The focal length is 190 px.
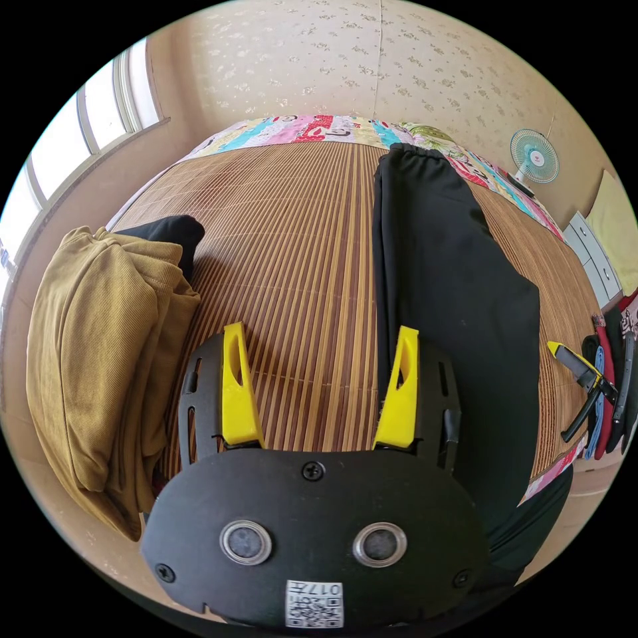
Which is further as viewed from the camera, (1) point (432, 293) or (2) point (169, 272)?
(1) point (432, 293)

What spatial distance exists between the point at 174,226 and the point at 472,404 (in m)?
0.409

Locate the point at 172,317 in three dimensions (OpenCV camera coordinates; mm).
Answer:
(-155, -8, 160)

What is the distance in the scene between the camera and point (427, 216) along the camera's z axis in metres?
0.269

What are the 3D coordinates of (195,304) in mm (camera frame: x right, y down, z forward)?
(-146, -24, 191)

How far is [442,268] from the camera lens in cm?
22.7

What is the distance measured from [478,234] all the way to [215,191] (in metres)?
0.561

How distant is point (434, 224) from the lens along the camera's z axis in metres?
0.261

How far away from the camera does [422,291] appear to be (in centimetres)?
21.5

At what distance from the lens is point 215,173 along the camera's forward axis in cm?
39.3

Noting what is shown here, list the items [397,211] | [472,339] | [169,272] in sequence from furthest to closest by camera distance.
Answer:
[397,211] → [472,339] → [169,272]

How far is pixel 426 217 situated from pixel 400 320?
0.720ft

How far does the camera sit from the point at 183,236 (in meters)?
0.186

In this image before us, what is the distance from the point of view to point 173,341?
16.3 cm

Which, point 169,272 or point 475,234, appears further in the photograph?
point 475,234

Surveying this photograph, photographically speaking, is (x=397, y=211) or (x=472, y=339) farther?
(x=397, y=211)

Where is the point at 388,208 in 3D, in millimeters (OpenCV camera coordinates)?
(111, -192, 263)

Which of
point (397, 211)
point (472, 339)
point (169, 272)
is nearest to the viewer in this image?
point (169, 272)

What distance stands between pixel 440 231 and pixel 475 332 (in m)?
0.180

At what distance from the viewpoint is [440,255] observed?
236 mm

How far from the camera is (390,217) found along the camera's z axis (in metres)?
0.256

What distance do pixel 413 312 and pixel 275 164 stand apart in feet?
1.694

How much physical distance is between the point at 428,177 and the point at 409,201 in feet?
0.466
